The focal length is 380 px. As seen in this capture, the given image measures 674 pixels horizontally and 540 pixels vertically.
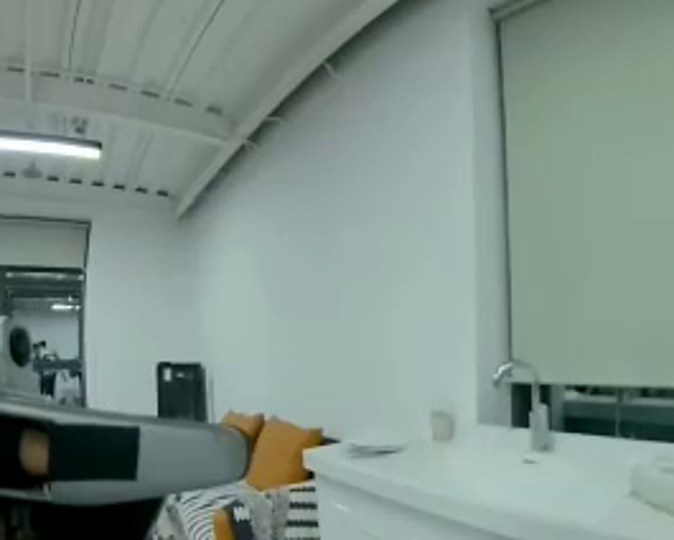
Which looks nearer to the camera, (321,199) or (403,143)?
(403,143)

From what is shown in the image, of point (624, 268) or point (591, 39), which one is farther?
point (591, 39)

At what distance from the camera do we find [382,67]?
109.8cm

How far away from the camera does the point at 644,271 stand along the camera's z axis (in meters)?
0.586

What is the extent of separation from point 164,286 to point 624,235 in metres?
2.758

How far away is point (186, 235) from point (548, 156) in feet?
7.026

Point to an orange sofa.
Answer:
[253,475]

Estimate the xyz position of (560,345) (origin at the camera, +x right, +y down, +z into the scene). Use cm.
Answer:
(47.1, 14.8, 71.5)

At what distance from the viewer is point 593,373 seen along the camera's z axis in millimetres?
644

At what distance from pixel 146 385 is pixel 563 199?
3.172 m

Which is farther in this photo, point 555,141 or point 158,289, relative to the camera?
point 158,289

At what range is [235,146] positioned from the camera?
1.870m

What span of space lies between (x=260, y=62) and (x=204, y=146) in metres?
0.707

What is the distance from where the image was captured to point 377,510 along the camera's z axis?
0.588 metres

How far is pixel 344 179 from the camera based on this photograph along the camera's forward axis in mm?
1163

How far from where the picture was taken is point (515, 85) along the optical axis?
0.885m

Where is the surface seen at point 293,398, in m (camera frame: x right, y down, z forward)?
(-0.159, 0.423, 1.289)

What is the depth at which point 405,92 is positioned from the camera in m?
1.019
